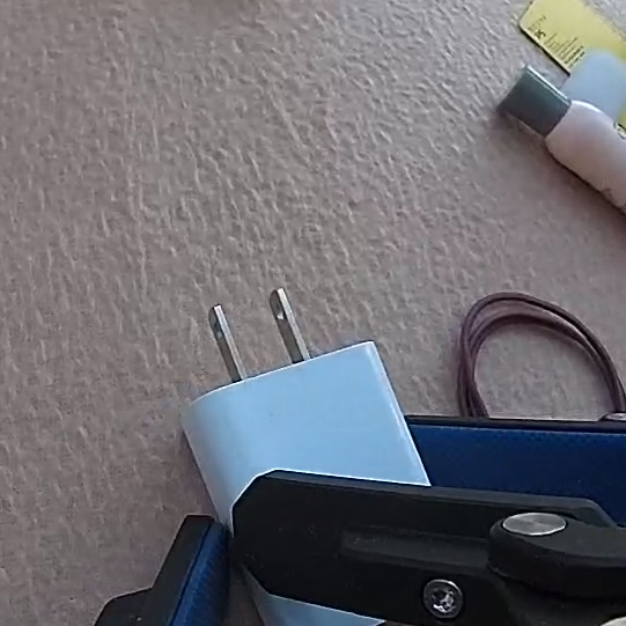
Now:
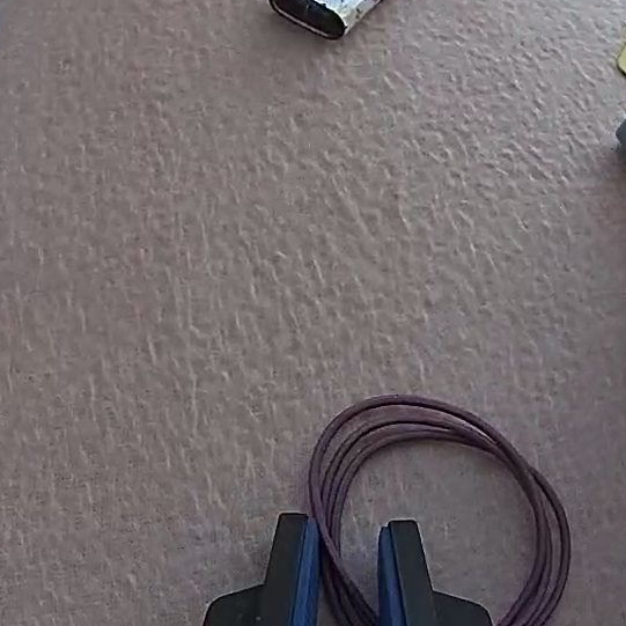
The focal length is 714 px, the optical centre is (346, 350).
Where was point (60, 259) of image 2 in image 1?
[21, 143]
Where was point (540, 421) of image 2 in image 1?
[452, 309]
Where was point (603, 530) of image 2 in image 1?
[512, 409]
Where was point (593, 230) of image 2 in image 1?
[495, 156]
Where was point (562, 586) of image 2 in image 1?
hidden
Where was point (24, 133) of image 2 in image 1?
out of view
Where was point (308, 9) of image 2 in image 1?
out of view
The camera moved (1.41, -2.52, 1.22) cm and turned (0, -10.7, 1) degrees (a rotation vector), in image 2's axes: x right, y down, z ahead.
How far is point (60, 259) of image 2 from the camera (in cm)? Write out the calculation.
In image 1: (21, 143)
Lens distortion: too large to triangulate
Estimated depth ≈ 13.6 cm
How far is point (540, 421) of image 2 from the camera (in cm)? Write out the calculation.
In image 1: (452, 309)
Lens distortion: too large to triangulate
Estimated depth ≈ 14.6 cm
